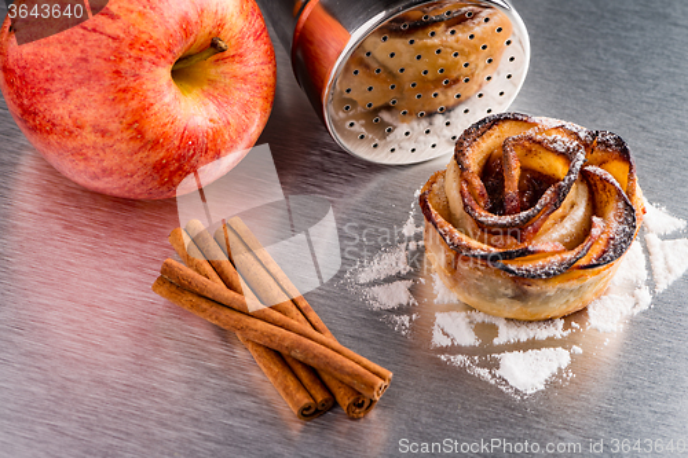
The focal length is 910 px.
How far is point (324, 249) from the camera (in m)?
0.307
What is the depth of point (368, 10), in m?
0.286
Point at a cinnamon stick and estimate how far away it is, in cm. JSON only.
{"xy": [274, 337], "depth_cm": 27.3}
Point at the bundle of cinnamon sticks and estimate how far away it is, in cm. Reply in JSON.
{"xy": [271, 325], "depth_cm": 27.7}
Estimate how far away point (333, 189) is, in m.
0.325
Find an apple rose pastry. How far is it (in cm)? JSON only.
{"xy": [530, 215], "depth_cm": 25.5}
